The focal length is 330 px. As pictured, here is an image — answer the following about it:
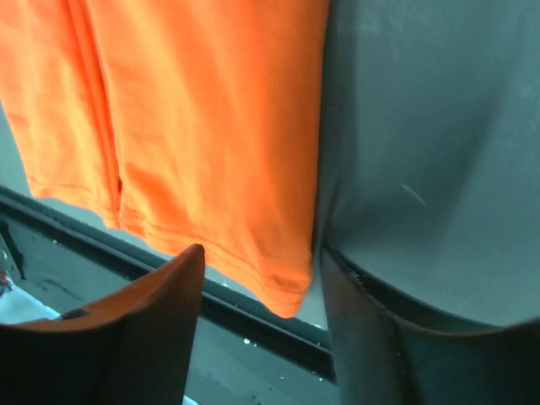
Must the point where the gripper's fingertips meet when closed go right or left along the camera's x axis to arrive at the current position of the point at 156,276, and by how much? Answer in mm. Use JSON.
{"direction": "left", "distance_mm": 31}

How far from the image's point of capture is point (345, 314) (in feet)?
0.336

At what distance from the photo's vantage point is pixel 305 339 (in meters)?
0.204

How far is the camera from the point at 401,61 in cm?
10.2

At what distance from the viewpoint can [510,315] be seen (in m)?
0.123

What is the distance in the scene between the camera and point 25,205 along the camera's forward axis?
30.6 cm

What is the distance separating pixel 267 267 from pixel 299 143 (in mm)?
59

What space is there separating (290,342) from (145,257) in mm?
122

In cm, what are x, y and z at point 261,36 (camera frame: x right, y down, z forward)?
(-0.3, -5.4, 10.6)

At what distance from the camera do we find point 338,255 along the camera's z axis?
126mm

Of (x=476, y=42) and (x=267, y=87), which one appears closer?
(x=476, y=42)

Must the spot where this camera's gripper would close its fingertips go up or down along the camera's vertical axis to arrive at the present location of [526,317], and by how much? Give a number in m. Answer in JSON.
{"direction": "down", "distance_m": 0.021}

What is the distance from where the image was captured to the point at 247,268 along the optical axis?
163 mm

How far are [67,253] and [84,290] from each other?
0.042m

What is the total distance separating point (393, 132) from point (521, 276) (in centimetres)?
6.8

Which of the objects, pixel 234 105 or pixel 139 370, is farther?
pixel 234 105

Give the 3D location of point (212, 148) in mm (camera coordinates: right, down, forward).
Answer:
(-25, -25, 145)

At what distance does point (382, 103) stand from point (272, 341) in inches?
6.47

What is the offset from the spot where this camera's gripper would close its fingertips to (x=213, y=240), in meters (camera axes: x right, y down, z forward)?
(-0.025, -0.002, 0.023)

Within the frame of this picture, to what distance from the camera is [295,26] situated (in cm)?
10.3

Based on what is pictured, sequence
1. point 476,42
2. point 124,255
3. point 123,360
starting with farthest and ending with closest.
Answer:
1. point 124,255
2. point 476,42
3. point 123,360

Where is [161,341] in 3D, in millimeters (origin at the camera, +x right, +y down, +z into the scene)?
(-29, 36, 87)

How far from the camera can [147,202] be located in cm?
18.1

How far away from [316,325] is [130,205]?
0.124 metres

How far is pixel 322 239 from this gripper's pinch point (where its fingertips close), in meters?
0.028

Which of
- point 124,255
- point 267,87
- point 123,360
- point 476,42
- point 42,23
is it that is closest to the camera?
point 123,360

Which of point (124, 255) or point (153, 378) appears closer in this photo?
point (153, 378)
